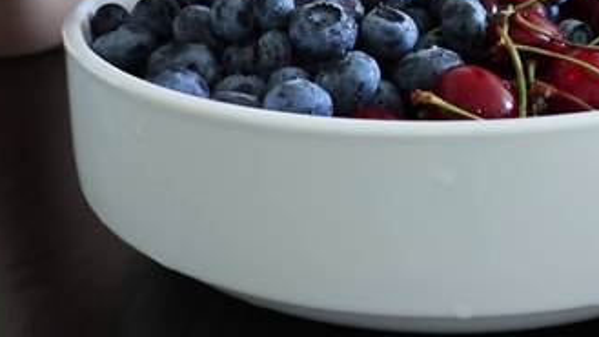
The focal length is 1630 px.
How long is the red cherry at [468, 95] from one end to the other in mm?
25 millimeters
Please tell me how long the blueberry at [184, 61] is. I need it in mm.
19 millimeters
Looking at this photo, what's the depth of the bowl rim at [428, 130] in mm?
352 millimeters
